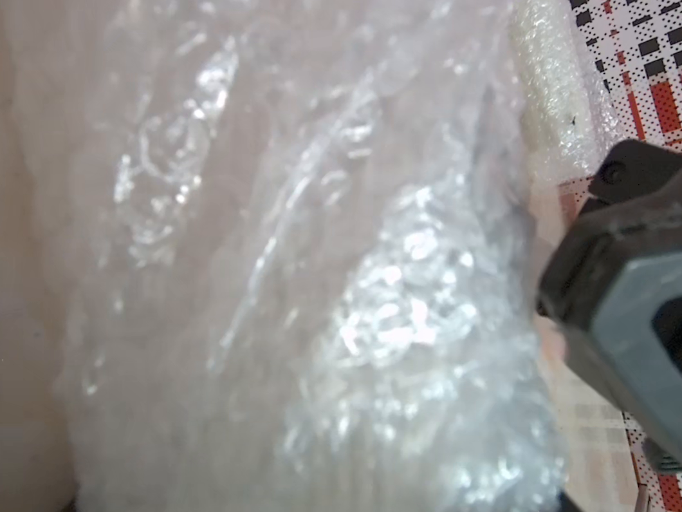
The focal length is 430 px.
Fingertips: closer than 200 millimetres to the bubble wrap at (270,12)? yes
